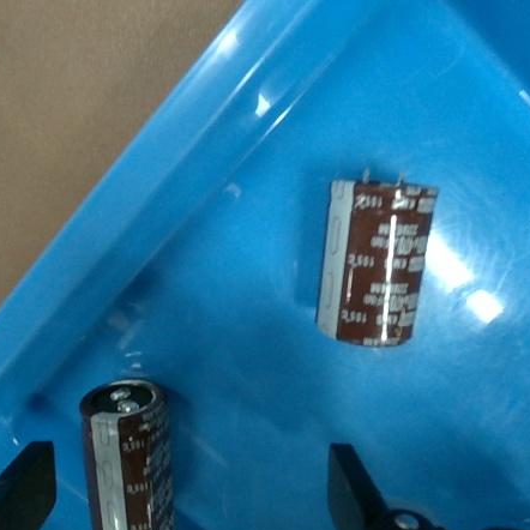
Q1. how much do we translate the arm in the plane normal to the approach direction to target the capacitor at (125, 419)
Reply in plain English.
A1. The end effector points straight at the capacitor at (125, 419) after shifting 0.020 metres to the left and 0.023 metres up.

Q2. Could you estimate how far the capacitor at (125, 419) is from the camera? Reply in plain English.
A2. Measured from the camera, the capacitor at (125, 419) is 0.149 metres away.

